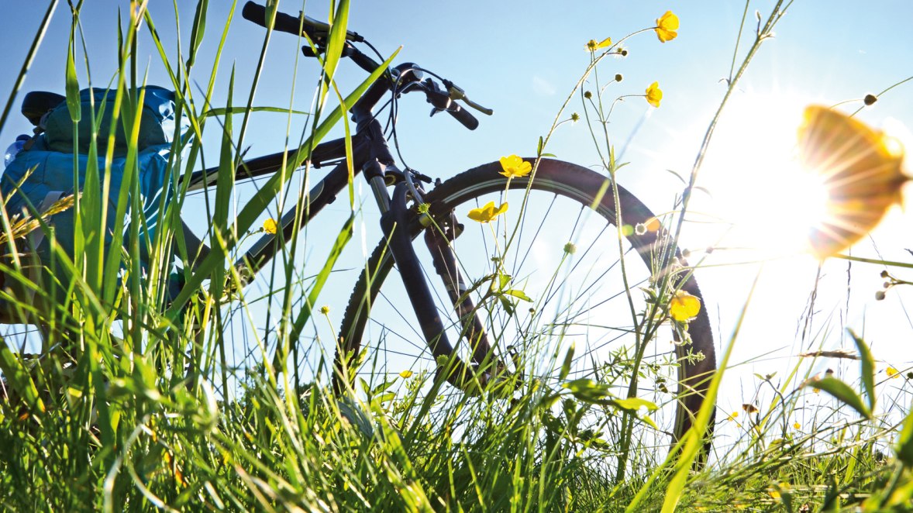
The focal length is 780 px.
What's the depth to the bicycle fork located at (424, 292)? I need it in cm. The distance between the lens and the bicycle fork located at (424, 292) is 135.8 centimetres.
